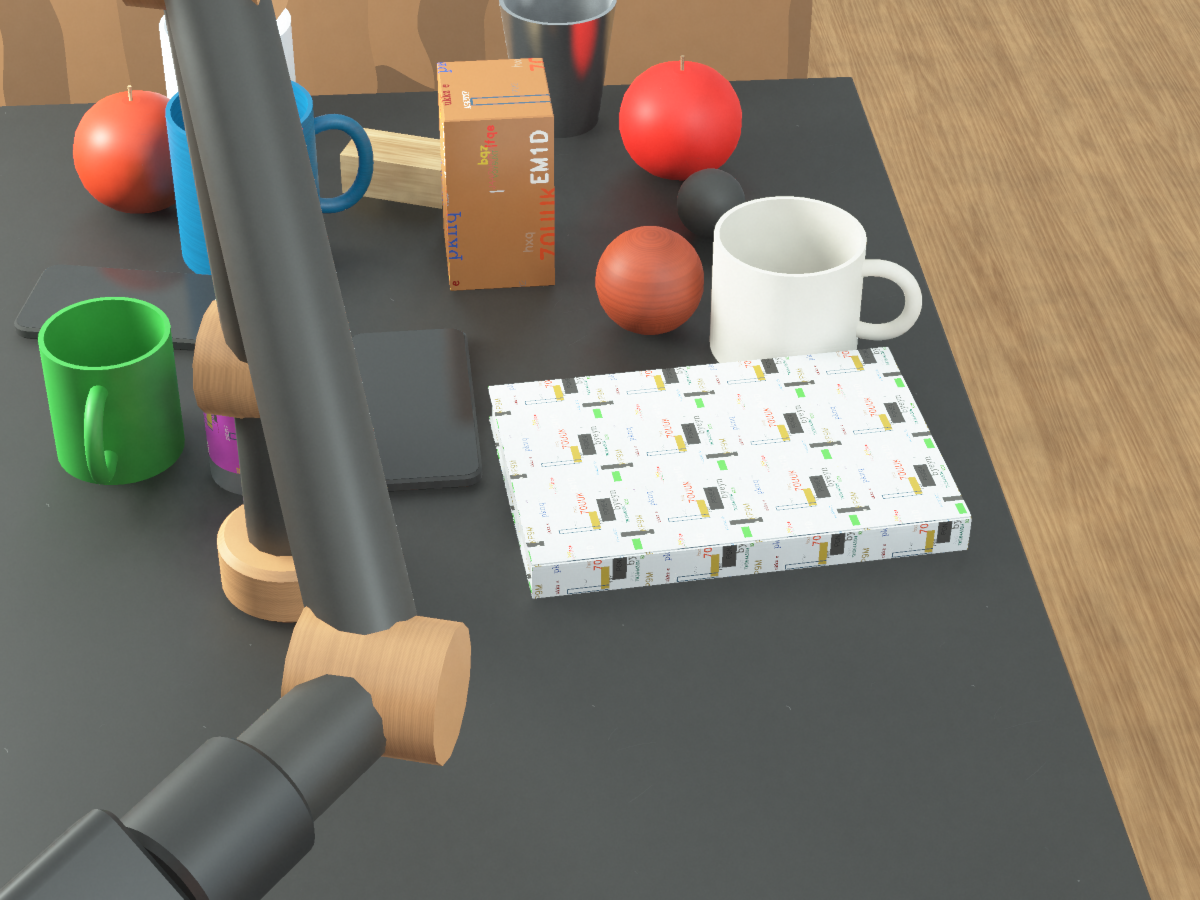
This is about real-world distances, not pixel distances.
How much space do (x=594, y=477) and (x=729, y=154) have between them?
14.41 inches

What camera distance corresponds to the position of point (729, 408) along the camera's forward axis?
1326 mm

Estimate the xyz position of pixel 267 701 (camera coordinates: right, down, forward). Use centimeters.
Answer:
(-16.8, 12.7, 116.1)

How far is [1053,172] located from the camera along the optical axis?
2807 millimetres

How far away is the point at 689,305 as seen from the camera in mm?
1396

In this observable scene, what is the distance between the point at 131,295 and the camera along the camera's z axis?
1.442m

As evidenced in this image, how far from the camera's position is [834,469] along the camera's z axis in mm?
1280

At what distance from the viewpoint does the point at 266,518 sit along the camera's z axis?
118.5 cm

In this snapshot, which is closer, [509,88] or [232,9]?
[232,9]

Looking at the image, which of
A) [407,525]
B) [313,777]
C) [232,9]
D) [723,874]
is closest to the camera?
[313,777]

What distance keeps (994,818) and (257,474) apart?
0.403 metres

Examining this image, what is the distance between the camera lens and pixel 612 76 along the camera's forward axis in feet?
6.355

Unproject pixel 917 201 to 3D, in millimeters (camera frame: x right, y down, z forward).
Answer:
(379, -297, 2750)

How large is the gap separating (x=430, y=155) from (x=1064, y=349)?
114.7 cm

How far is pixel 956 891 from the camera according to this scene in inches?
41.86

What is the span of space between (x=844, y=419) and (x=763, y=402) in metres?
0.048

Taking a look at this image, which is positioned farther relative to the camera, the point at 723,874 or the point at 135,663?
the point at 135,663

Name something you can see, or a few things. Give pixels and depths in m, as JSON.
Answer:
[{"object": "ball", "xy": [707, 200], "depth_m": 1.485}, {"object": "cup", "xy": [564, 53], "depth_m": 1.571}]
